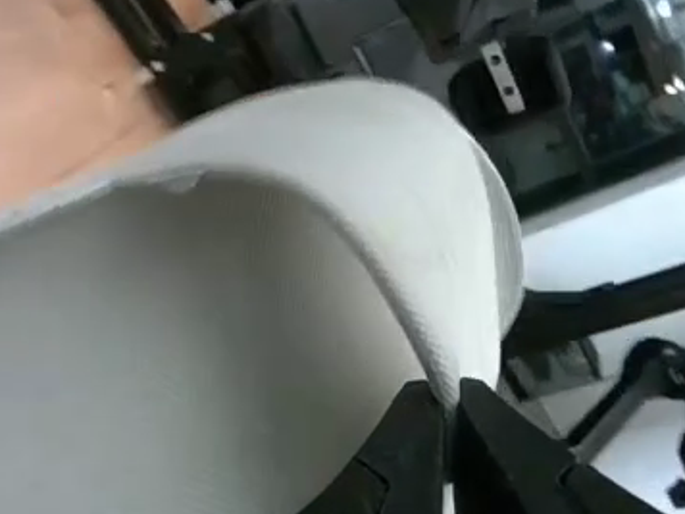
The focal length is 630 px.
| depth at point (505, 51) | 34.4 centimeters |
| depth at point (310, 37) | 56.8 centimeters |
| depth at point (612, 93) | 339.8 centimeters |
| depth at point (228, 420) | 15.2 centimeters |
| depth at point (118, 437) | 14.6 centimeters |
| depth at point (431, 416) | 8.4 centimeters |
